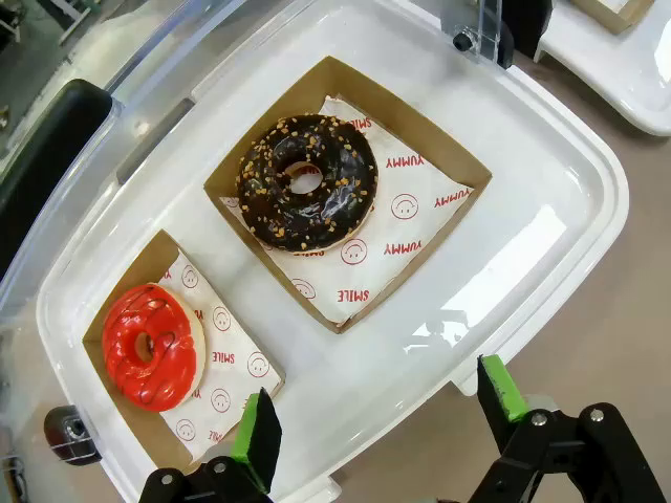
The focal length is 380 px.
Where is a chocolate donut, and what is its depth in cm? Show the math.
Location: (289, 220)
Opposite edges: (238, 194), (376, 171)
Size in the image = √((376 - 238)² + (194 - 171)²) = 140 px
Physical size ≈ 9.0 cm
Depth = focal length · physical size / size in the image = 380 · 9.0 / 140 = 24.4 cm
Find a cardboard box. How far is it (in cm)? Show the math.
Location: (333, 79)
Opposite edges: (268, 268), (414, 111)
Size in the image = √((414 - 268)² + (268 - 111)²) = 214 px
Physical size ≈ 14.1 cm
Depth = focal length · physical size / size in the image = 380 · 14.1 / 214 = 25.0 cm
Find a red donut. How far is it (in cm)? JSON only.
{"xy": [152, 332], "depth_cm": 24.9}
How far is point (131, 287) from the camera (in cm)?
26.4
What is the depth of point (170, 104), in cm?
29.0
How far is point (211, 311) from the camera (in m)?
0.262
